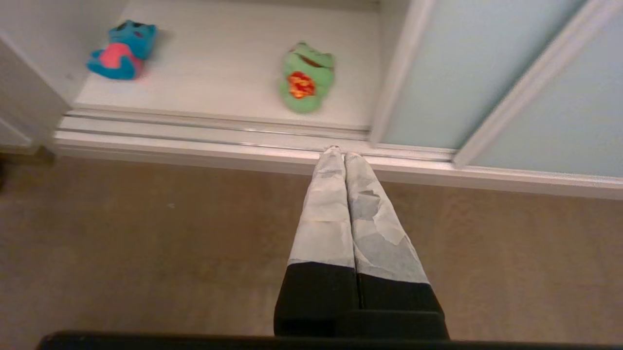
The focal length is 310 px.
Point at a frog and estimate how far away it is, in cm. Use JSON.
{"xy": [305, 83], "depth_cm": 72.0}
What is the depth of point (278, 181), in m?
0.77
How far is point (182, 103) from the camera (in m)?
0.76
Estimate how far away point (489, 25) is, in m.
0.44
